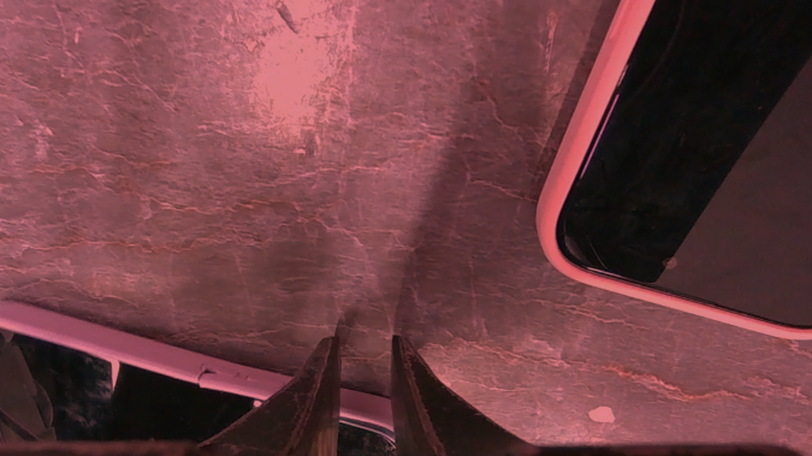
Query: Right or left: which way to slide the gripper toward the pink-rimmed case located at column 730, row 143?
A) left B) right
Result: B) right
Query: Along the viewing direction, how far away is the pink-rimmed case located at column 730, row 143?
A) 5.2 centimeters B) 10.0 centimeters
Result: B) 10.0 centimeters
